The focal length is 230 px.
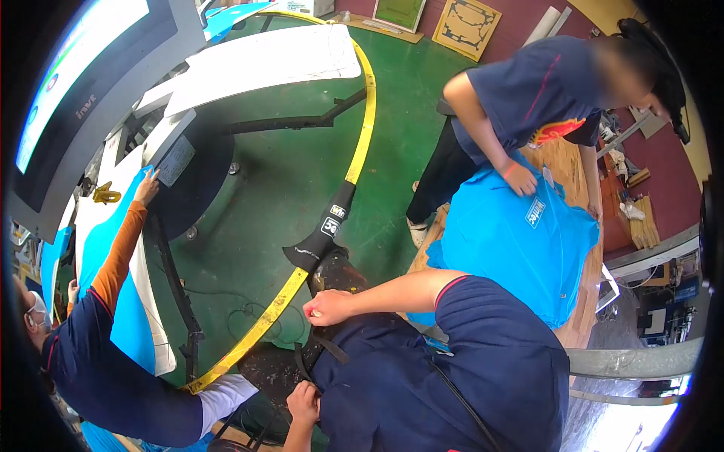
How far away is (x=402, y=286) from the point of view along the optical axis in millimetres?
435

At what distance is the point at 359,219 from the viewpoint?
1.43 m

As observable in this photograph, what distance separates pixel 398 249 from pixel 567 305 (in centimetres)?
103.7

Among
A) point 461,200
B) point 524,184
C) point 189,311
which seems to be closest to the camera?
point 524,184

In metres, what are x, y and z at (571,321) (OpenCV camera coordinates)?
(0.828, 0.357, 0.593)

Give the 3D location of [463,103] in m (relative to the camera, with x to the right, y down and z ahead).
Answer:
(0.218, -0.289, 0.424)

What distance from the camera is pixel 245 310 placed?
3.861ft

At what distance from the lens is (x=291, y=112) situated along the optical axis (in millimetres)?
1701

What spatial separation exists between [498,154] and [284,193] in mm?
1268

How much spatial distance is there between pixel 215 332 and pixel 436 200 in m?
1.50

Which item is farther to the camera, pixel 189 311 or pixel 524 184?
pixel 189 311

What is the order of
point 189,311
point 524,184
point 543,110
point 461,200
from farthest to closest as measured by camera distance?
point 189,311 > point 461,200 > point 524,184 > point 543,110

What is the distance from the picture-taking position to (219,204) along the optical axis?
1.33 m

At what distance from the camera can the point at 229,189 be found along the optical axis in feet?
4.44

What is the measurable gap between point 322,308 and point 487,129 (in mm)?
595

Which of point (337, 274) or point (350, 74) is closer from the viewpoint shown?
point (337, 274)

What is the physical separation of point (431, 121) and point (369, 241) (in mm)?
1231

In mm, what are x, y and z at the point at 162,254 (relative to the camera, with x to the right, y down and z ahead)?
(-996, 104, 800)

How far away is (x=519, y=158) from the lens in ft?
2.10

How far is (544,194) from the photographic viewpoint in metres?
0.60

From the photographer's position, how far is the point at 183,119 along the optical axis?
661 millimetres

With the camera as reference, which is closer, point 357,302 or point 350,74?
point 357,302

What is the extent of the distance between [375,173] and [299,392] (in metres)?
1.40
